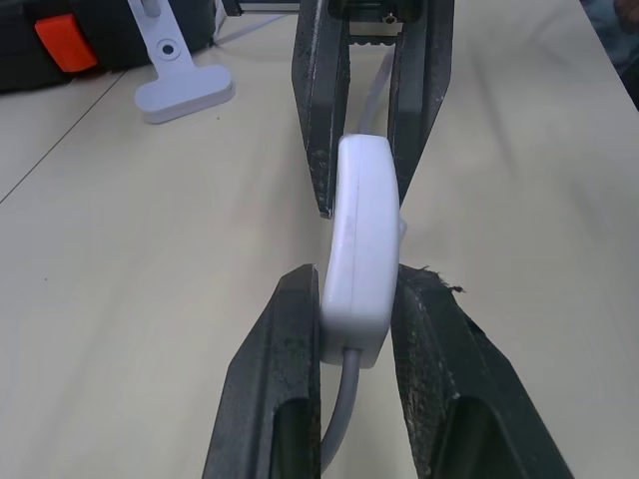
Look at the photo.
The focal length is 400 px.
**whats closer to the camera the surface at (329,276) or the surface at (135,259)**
the surface at (329,276)

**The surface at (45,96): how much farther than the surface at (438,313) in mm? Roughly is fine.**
~282 mm

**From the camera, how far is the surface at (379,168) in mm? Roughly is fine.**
~86 mm

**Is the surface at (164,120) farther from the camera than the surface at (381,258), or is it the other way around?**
the surface at (164,120)

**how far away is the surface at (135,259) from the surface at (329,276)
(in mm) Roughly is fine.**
~167 mm

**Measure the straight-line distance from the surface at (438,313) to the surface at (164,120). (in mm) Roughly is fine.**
~284 mm

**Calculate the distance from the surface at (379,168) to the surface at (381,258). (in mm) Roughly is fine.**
~22 mm

